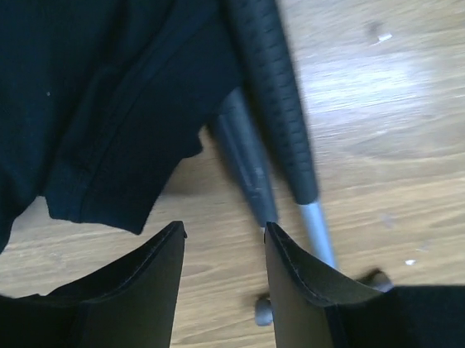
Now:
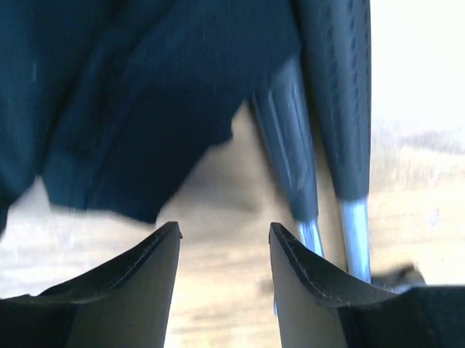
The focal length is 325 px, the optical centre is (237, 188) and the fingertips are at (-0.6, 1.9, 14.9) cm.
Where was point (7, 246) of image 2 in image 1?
[3, 270]
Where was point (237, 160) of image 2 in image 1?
[201, 174]
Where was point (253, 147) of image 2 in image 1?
[213, 160]
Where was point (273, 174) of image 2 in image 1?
[234, 185]
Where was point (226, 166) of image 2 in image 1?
[192, 181]
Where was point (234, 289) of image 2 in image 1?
[218, 304]
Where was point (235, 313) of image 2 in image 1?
[220, 331]
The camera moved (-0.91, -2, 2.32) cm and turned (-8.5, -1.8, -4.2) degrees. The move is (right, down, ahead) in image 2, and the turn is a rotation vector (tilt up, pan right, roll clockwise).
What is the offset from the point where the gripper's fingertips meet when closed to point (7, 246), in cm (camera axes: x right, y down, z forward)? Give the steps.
Match in image 1: (3, 270)
Lens distortion: small
Corrected for the turn = (3, 270) rotated by (8.5, 1.8, 4.2) degrees = (20, 203)
Parallax in y = 203 - 246 = -43 px
Pixels from centre = 203 - 188 = 15 px
Depth = (focal length * move down - pixels from centre * move ahead) / parallax = (325 * (-2) - 15 * 2.32) / (-43) = (-650 - 34.8) / (-43) = -684.8 / (-43) = 15.9 cm
Right of the camera ≈ -11.4 cm
Down from the camera ≈ 2.9 cm
Offset = (right, down, depth) - fingertips = (-11.4, 2.9, 15.9) - (-0.6, 1.9, 14.9) = (-10.8, 1.0, 1.0) cm
Between the fingers? no
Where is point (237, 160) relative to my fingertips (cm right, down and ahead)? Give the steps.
Match in image 1: (201, 174)
Lens distortion: small
Corrected for the turn = (201, 174) rotated by (8.5, 1.8, 4.2) degrees = (214, 123)
Parallax in y = 123 - 160 = -37 px
Pixels from centre = 123 - 188 = -65 px
Depth = (focal length * move down - pixels from centre * move ahead) / parallax = (325 * (-2) - (-65) * 2.32) / (-37) = (-650 - (-150.8)) / (-37) = -499.2 / (-37) = 13.5 cm
Right of the camera = (x - centre x) * depth / focal length = (237 - 237) * 13.5 / 325 = 0.0 cm
Down from the camera = (y - centre y) * depth / focal length = (160 - 188) * 13.5 / 325 = -1.2 cm
Offset = (right, down, depth) - fingertips = (0.0, -1.2, 13.5) - (-0.6, 1.9, 14.9) = (0.6, -3.1, -1.4) cm
Between the fingers? no
